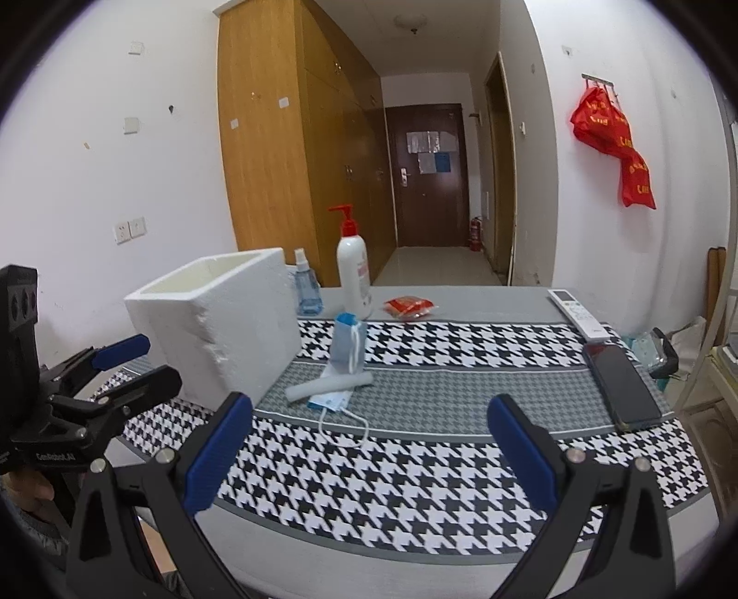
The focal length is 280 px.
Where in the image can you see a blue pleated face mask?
(346, 352)

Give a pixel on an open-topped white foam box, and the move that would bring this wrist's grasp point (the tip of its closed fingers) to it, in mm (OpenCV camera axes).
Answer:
[221, 322], offset (-154, -27, 135)

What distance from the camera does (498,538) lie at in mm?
149

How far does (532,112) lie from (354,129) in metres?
1.507

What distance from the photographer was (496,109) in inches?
76.95

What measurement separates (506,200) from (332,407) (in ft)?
9.058

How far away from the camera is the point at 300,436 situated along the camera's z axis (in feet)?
0.908

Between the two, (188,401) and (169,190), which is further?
(169,190)

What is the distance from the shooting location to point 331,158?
1.663 m

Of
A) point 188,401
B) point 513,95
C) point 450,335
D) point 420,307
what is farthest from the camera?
point 513,95

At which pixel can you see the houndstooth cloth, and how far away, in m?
(415,469), 0.227 m

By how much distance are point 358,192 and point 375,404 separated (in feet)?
7.296

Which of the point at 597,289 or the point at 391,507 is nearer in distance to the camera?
the point at 391,507

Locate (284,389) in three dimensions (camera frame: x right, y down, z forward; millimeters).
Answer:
(-111, 100, 350)

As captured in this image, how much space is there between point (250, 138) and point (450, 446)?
1.776 m

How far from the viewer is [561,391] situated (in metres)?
0.277

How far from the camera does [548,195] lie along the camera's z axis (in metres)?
1.152

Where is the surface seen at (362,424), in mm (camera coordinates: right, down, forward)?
(-8, 119, 288)

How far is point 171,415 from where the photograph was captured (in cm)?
30.3

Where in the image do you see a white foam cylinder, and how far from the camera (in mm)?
(330, 386), 328 mm

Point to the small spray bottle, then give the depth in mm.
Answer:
[305,287], 523 mm

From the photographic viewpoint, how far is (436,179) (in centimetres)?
345.9
